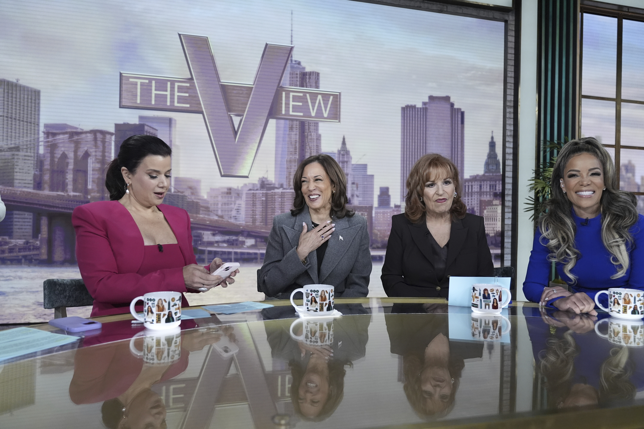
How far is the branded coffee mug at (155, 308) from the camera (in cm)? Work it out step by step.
Edge pixels: (130, 310), (181, 310)
Physical span ≈ 12.7 cm
Span in pixels = 181 - 130 = 51 px
Focal length ≈ 460 px
Depth = focal length · physical span / span in pixels = 460 · 12.7 / 51 = 114.5 cm
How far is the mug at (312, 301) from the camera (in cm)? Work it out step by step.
Edge pixels: (290, 300), (333, 300)
Physical span ≈ 12.6 cm
Span in pixels = 333 - 290 = 43 px
Depth = focal length · physical span / span in pixels = 460 · 12.6 / 43 = 134.8 cm
